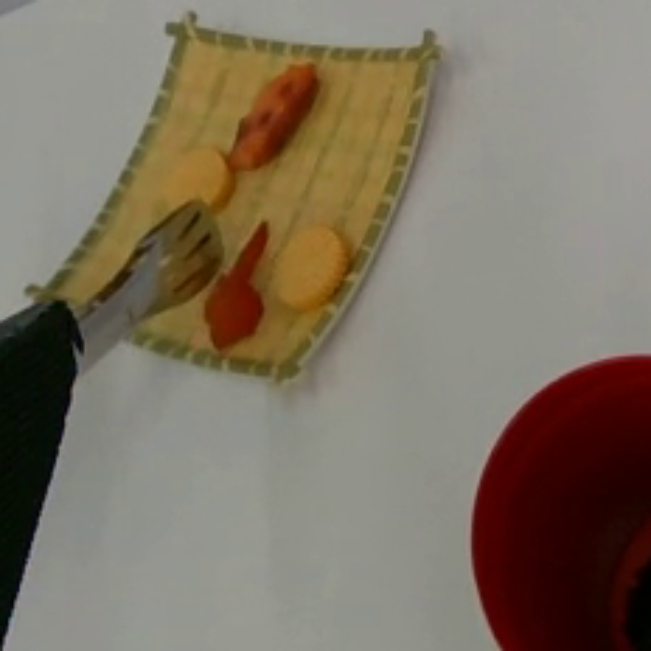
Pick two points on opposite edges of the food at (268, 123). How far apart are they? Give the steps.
True size ≈ 7.6 cm
Edges: (237, 168), (310, 65)
Size in the image = √((310 − 237)² + (168 − 65)²) = 126 px
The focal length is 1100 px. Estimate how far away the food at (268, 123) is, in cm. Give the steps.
Distance = focal length × true size ÷ size in the image = 1100 × 7.6 ÷ 126 = 66.3 cm
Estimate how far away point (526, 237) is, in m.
0.567
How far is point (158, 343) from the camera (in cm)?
63.0
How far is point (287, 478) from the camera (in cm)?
55.7
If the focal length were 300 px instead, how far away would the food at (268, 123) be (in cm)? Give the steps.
Distance = focal length × true size ÷ size in the image = 300 × 7.6 ÷ 126 = 18.1 cm
